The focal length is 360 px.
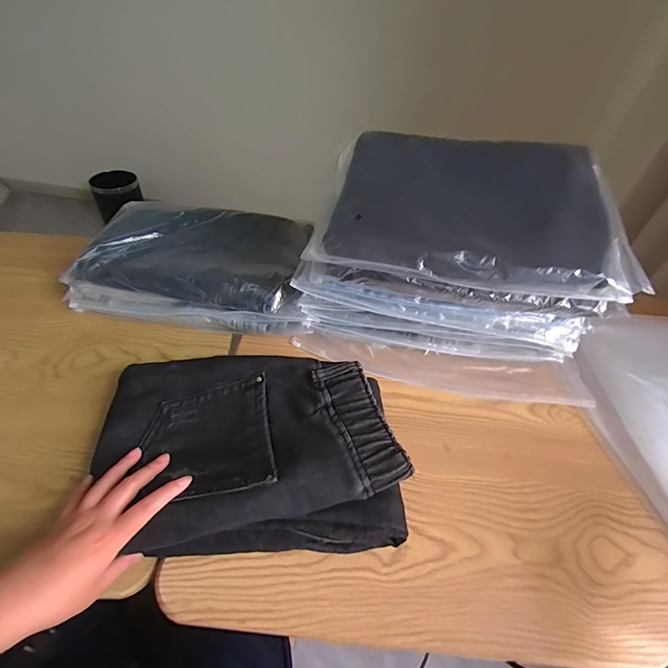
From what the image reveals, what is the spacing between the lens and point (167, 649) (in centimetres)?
57.5

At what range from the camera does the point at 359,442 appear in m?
0.388

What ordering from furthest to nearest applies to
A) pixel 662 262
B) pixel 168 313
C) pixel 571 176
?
pixel 662 262
pixel 168 313
pixel 571 176

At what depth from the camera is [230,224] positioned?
637mm

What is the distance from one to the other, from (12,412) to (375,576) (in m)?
0.495

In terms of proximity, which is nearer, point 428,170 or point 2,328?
point 428,170

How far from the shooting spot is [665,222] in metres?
1.102

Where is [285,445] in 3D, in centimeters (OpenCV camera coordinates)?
(-5.2, 11.9, 38.9)

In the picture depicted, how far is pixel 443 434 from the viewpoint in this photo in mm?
489

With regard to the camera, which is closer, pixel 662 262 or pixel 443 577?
pixel 443 577

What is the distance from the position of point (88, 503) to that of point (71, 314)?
1.224 ft

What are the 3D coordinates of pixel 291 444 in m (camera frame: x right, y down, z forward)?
(-0.045, 0.118, 0.390)

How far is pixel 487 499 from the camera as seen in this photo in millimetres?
435

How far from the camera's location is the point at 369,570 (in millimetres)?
375

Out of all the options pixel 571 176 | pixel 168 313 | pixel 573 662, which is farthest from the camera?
pixel 168 313

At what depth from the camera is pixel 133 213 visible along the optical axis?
0.633 meters

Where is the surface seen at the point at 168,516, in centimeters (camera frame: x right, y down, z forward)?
(-15.5, 17.1, 34.1)

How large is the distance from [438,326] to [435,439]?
153 millimetres

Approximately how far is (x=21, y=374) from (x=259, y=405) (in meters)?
0.350

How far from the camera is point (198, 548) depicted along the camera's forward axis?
367 millimetres

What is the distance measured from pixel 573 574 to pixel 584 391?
0.245 metres

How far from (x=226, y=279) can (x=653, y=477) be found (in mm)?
631

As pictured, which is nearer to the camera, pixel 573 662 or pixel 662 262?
pixel 573 662
